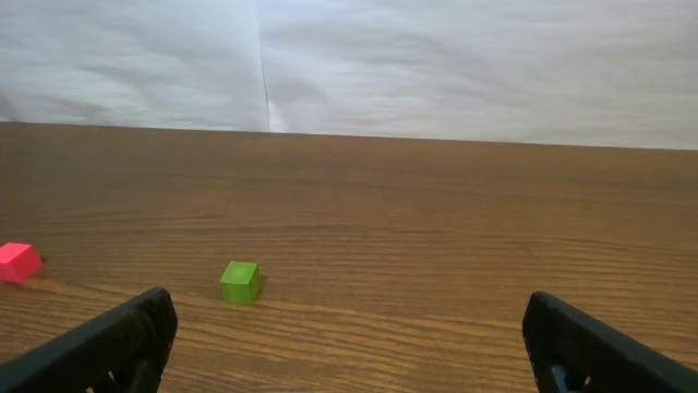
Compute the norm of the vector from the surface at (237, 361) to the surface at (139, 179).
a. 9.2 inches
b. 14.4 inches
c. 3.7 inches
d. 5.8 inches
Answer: b
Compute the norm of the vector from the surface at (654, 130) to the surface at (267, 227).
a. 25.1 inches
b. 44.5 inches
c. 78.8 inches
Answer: a
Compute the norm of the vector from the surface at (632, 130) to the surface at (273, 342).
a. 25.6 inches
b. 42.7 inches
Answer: a
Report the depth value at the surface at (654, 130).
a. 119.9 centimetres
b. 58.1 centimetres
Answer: b
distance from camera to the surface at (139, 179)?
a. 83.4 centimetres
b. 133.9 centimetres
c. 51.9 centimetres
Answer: c
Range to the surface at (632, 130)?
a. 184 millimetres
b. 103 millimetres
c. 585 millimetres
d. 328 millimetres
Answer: c
